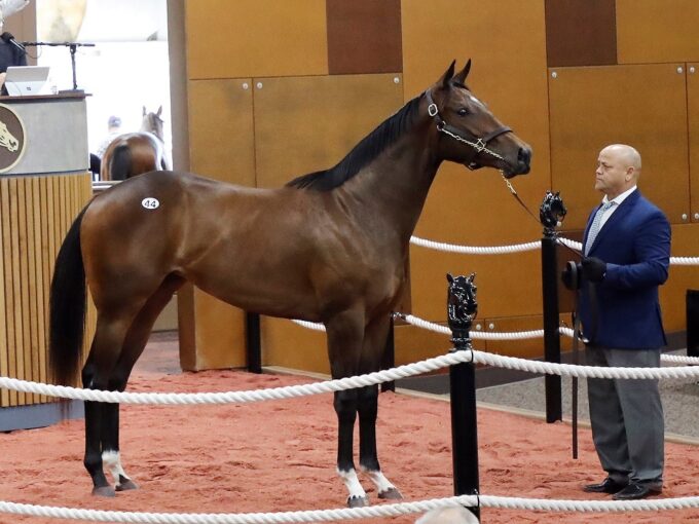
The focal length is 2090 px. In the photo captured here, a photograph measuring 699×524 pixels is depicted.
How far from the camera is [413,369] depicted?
7.10 metres

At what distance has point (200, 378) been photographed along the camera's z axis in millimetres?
14424

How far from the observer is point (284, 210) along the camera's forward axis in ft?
30.4

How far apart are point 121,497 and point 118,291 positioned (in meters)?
0.91

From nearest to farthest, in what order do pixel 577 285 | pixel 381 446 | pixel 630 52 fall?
pixel 577 285 < pixel 381 446 < pixel 630 52

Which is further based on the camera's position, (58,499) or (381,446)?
(381,446)

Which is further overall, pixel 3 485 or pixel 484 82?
pixel 484 82

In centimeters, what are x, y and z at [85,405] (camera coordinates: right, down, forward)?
(-119, 65, 942)

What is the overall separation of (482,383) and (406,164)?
627cm

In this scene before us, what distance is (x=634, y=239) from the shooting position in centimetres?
880

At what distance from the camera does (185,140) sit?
590 inches

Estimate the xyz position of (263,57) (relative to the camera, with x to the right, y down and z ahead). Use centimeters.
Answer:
(-61, -145, 1480)

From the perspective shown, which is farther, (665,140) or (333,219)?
(665,140)

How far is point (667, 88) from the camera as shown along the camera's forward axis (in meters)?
16.0

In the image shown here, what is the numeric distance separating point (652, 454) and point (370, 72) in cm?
686

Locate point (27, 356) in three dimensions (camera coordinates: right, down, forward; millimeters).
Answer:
(-1780, 520, 11570)

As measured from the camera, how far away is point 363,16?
15.1m

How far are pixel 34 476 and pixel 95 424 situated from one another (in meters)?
0.58

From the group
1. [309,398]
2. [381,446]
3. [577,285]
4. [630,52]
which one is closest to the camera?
[577,285]

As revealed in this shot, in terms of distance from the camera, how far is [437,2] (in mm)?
15257

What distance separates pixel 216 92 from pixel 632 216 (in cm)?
633

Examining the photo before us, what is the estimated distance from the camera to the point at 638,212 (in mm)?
8804

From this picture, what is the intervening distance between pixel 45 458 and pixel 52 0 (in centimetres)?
563
